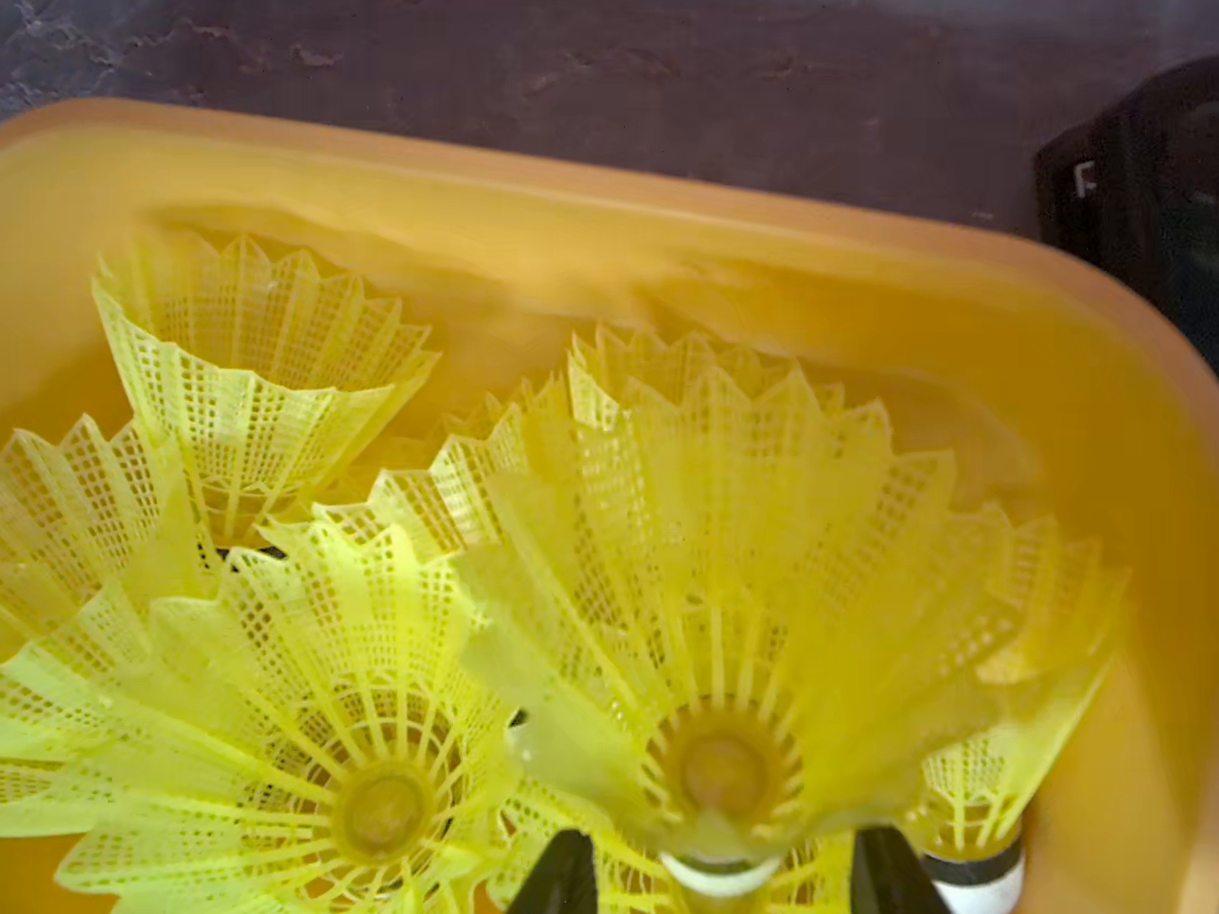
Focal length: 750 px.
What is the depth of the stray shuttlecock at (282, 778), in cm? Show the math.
Physical span ≈ 7.0 cm
Edges: (122, 711), (496, 868)
Span in the image = √((496 − 122)² + (868 − 711)²) = 406 px
Depth = focal length × physical span / span in the image = 750 × 7.0 / 406 = 12.9 cm
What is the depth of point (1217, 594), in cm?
11.2
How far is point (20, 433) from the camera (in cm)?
14.7
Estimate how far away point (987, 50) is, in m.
0.17
